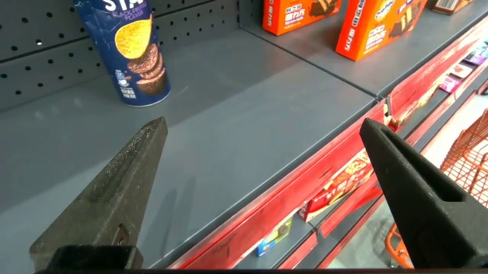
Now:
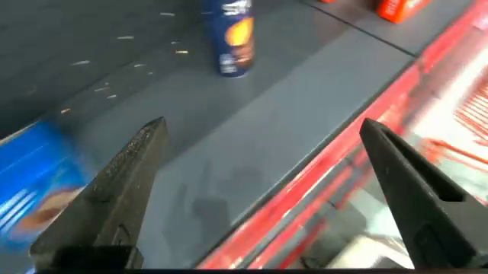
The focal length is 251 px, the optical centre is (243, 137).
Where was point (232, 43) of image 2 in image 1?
[124, 54]
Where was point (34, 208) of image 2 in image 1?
out of view
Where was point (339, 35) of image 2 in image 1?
[287, 68]
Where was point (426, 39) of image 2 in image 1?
[390, 79]
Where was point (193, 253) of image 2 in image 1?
out of view
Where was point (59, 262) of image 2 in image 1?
on the gripper
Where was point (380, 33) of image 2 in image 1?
[336, 70]
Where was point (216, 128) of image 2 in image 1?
[88, 165]
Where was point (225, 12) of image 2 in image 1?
[105, 5]
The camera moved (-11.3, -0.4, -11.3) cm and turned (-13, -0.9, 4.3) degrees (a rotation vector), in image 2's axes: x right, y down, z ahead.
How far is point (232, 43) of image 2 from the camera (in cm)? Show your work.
In image 1: (124, 54)
Lens distortion: small
Without the rotation = (124, 54) rotated by (13, 0.9, -4.3) degrees = (108, -4)
Parallax in x = 108 - 232 = -124 px
Pixels from centre = 108 - 243 = -135 px
Depth = (focal length * move right - pixels from centre * move ahead) / parallax = (251 * (-11.3) - (-135) * (-11.3)) / (-124) = (-2836.3 - 1525.5) / (-124) = -4361.8 / (-124) = 35.2 cm
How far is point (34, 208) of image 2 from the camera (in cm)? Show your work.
In image 1: out of view, so can't triangulate
Depth by eye ≈ 27.4 cm
